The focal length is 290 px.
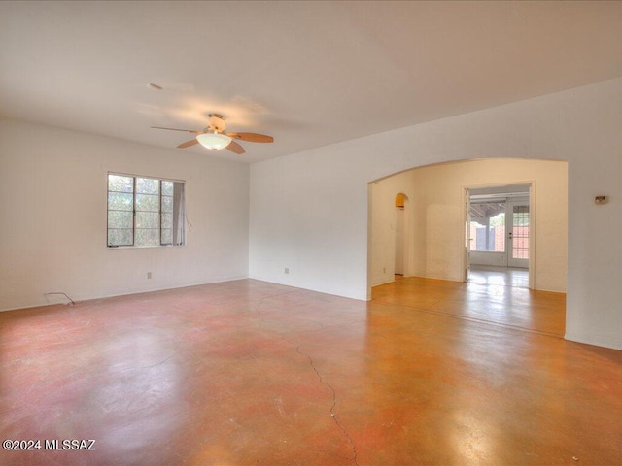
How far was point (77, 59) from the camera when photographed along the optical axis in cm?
276

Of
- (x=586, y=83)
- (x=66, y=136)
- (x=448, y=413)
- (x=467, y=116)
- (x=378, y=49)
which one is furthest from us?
(x=66, y=136)

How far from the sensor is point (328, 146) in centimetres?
566

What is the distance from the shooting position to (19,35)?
2.40 metres

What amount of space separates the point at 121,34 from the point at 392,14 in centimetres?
217

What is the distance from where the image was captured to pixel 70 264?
4883 millimetres

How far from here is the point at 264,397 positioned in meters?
2.19

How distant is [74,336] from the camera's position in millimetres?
3367

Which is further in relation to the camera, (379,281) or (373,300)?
(379,281)

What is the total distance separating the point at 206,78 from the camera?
3074mm

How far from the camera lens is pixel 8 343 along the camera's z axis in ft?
10.3

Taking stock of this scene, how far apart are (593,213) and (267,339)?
389cm

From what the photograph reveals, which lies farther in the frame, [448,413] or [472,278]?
[472,278]

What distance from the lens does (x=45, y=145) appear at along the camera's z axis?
463cm

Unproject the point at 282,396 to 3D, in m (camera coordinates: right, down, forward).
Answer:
(-0.22, 1.25, 2.20)

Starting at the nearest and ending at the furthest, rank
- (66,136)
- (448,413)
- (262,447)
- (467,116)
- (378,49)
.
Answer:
(262,447), (448,413), (378,49), (467,116), (66,136)

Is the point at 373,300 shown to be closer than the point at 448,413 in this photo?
No

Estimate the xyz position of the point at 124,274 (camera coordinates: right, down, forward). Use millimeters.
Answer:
(-3517, 781, 5473)

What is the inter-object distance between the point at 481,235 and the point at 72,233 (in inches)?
482

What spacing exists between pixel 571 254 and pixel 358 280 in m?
2.91

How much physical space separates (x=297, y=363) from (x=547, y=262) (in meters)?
6.02

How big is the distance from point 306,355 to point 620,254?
345cm

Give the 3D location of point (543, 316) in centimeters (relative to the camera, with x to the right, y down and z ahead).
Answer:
(342, 122, 425)
